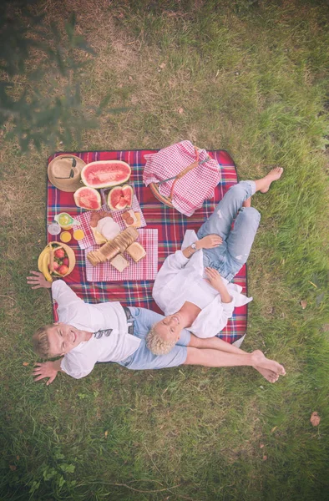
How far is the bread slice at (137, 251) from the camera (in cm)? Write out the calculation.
Edges: (130, 244), (142, 258)
Actual size ≈ 24.9 cm
Apparent size = √((142 - 130)² + (258 - 244)²) = 18 px
Focal length ≈ 330 px
Distance from the camera = focal length · actual size / apparent size = 330 · 24.9 / 18 = 456.5 cm
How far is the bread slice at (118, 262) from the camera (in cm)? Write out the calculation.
Edges: (114, 257), (125, 269)
Actual size ≈ 22.7 cm
Apparent size = √((125 - 114)² + (269 - 257)²) = 16 px
Distance from the camera = focal length · actual size / apparent size = 330 · 22.7 / 16 = 468.2 cm
